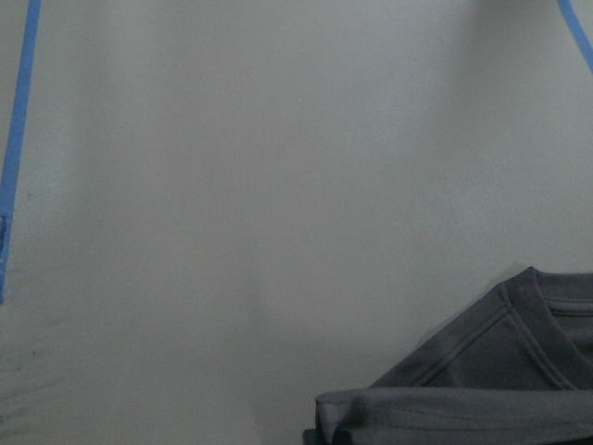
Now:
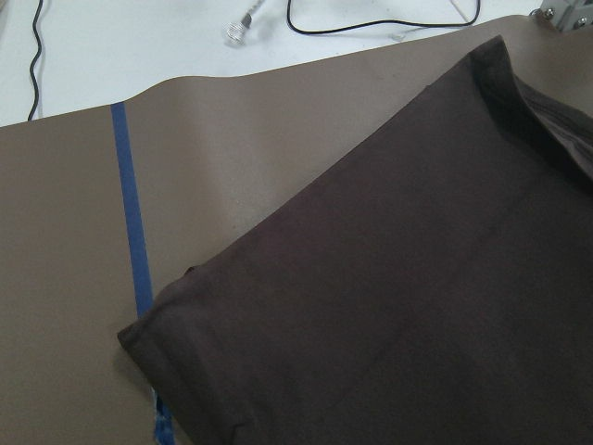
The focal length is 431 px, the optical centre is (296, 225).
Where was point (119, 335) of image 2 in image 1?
out of view
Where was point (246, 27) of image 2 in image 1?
out of view
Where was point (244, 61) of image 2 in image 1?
out of view
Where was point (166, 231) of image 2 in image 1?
[51, 104]
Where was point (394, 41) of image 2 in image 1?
out of view
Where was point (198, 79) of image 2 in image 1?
out of view
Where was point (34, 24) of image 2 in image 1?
out of view
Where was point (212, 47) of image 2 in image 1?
out of view
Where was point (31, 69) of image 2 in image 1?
out of view
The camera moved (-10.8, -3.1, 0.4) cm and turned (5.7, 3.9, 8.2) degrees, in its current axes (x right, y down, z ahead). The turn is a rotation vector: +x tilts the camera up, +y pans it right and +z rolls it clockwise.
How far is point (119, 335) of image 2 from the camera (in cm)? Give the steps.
Same point in image 1: out of view, so can't triangulate
Estimated depth ≈ 24.4 cm
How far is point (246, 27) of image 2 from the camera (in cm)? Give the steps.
Same point in image 1: out of view, so can't triangulate
Estimated depth ≈ 52.7 cm
